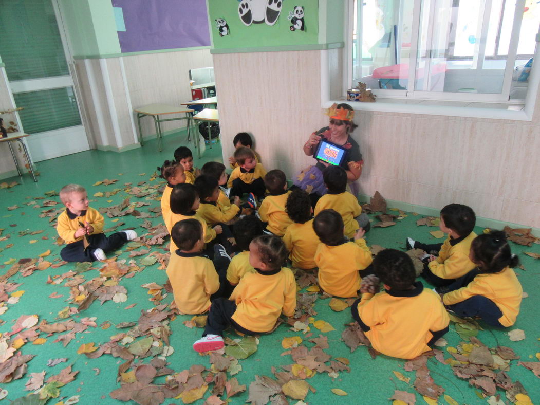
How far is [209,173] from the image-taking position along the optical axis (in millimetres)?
4168

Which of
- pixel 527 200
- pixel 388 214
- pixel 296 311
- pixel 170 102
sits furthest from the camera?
pixel 170 102

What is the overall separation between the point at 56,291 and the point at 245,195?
7.66 ft

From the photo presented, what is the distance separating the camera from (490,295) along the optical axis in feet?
7.82

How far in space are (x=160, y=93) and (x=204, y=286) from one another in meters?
6.21

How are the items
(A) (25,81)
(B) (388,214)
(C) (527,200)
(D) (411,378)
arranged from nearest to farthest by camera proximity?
1. (D) (411,378)
2. (C) (527,200)
3. (B) (388,214)
4. (A) (25,81)

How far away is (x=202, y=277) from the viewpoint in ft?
8.71

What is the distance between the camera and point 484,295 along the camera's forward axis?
2404 millimetres

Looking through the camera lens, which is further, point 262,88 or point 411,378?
point 262,88

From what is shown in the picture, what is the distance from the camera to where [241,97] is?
506cm

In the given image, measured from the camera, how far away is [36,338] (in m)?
2.74

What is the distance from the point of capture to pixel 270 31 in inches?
175

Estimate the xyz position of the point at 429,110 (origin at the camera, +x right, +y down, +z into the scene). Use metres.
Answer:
(1.57, -0.91, 3.72)

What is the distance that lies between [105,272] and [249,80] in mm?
2898

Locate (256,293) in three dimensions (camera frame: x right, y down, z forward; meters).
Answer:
(-0.09, 0.59, 2.46)

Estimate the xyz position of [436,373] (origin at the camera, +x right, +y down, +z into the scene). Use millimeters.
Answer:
(987, 1013, 2238)

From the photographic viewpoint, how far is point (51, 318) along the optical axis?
293 centimetres

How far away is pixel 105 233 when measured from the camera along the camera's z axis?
4.17m

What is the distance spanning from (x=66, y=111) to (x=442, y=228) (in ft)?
22.3

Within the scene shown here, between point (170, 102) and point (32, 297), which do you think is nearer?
point (32, 297)

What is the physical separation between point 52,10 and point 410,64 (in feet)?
19.9

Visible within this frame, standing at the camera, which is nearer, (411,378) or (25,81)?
(411,378)

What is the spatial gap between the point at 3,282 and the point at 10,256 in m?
0.52
